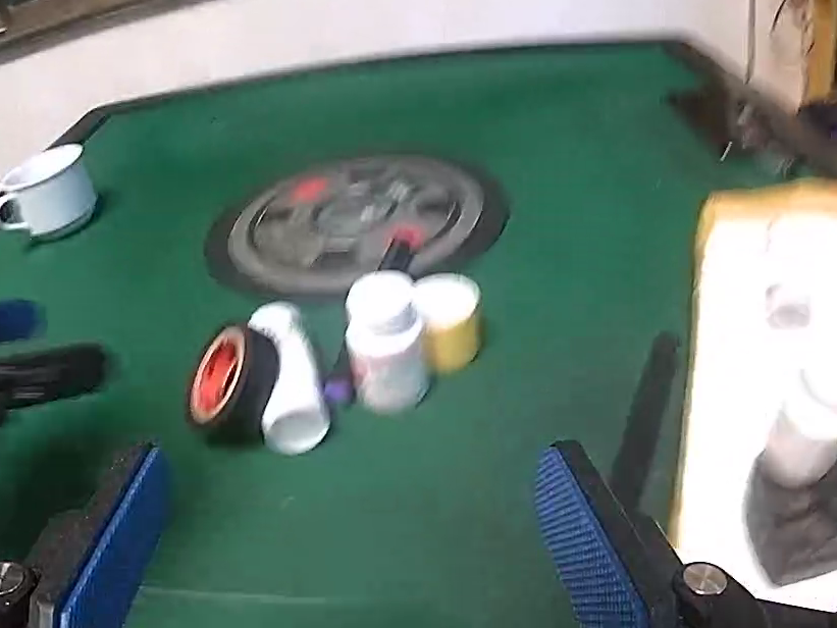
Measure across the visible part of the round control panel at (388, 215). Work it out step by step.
True size ≈ 22.9 cm
Opposite edges: (206, 259), (499, 189)
Size in the image = sqrt((499 - 206)^2 + (259 - 189)^2) = 301 px
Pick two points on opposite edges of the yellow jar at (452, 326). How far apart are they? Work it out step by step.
True size ≈ 5.1 cm
Opposite edges: (443, 274), (461, 370)
Size in the image = sqrt((461 - 443)^2 + (370 - 274)^2) = 98 px
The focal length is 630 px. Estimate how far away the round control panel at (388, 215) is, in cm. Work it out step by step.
Depth = focal length * true size / size in the image = 630 * 22.9 / 301 = 47.9 cm
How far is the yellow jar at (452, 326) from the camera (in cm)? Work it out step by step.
Depth = focal length * true size / size in the image = 630 * 5.1 / 98 = 32.8 cm
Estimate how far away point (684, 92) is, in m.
0.584
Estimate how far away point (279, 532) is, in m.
0.258
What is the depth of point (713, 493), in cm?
22.2
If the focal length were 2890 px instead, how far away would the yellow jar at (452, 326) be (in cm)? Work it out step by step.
Depth = focal length * true size / size in the image = 2890 * 5.1 / 98 = 150.4 cm
